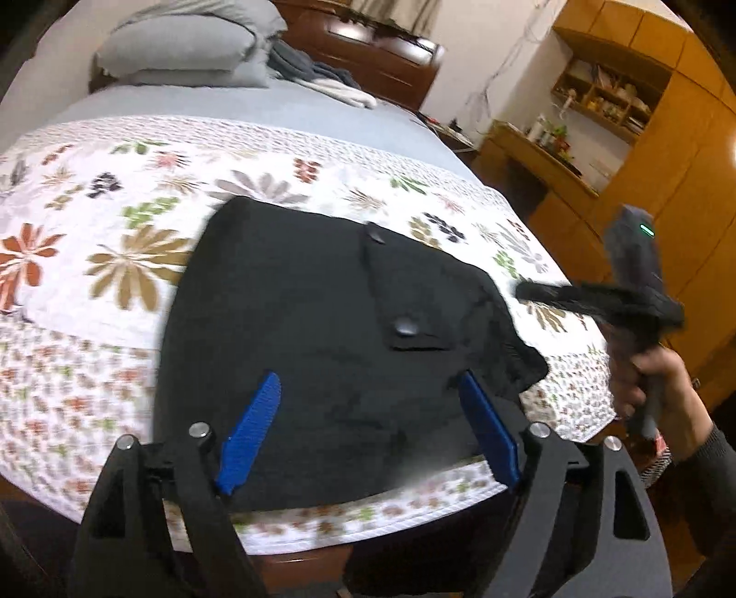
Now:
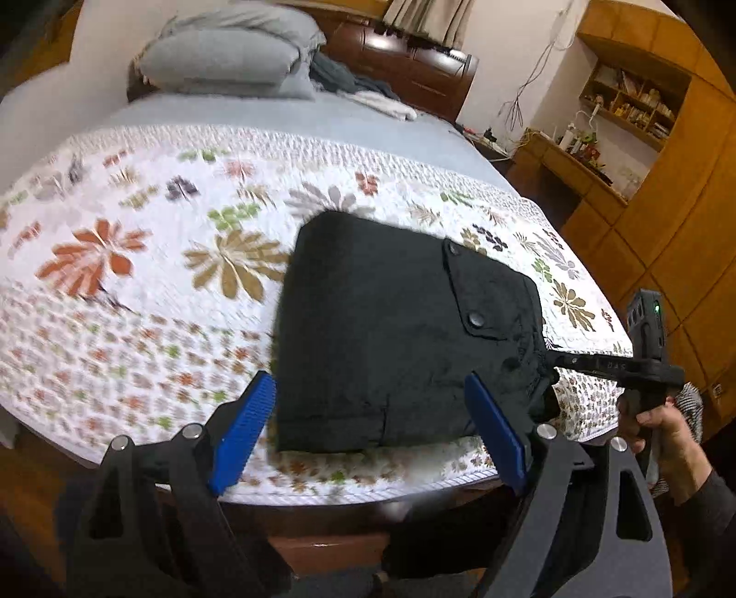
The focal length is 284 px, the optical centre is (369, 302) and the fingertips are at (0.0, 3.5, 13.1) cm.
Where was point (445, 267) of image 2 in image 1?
[363, 260]
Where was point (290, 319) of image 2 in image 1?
[176, 333]
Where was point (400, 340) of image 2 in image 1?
[298, 361]
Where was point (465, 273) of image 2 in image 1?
[391, 267]
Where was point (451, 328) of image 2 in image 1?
[366, 343]
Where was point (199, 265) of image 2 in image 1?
[101, 271]
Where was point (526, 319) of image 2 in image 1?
[479, 322]
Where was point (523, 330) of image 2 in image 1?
[476, 335]
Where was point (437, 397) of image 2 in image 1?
[337, 440]
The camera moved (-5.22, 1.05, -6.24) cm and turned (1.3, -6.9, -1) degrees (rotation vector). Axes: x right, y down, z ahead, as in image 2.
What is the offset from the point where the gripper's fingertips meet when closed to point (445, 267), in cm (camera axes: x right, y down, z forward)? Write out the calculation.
Match in image 1: (363, 260)
Lens distortion: small
Without the rotation = (363, 260) rotated by (-1.3, 6.9, 1) degrees = (398, 267)
Parallax in x = 398 - 445 = -47 px
Pixels from centre = 398 - 369 = 29 px
Depth = (focal length × move right - pixels from centre × move ahead) / parallax = (284 × (-5.22) - 29 × (-6.24)) / (-47) = (-1482.48 - (-180.96)) / (-47) = -1301.52 / (-47) = 27.7 cm
Right of the camera ≈ 7.6 cm
Down from the camera ≈ -3.6 cm
Offset = (right, down, depth) - fingertips = (7.6, -3.6, 27.7) - (0.0, 3.5, 13.1) = (7.6, -7.1, 14.6) cm
Between the fingers? no
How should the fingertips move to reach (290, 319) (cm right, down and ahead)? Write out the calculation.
Match in image 1: (176, 333)
Lens distortion: too large to triangulate
Depth by eye ≈ 23.7 cm
Right of the camera ≈ -6.8 cm
Down from the camera ≈ 1.4 cm
Offset = (right, down, depth) - fingertips = (-6.8, 1.4, 23.7) - (0.0, 3.5, 13.1) = (-6.8, -2.1, 10.6) cm
Between the fingers? no
